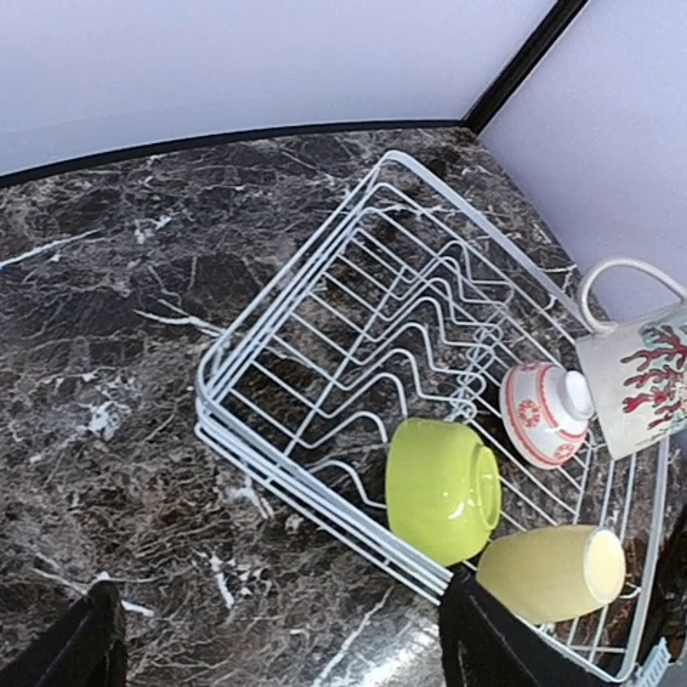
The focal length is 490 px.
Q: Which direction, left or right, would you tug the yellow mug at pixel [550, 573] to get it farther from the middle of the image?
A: right
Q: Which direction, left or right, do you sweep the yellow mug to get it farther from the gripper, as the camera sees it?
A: right
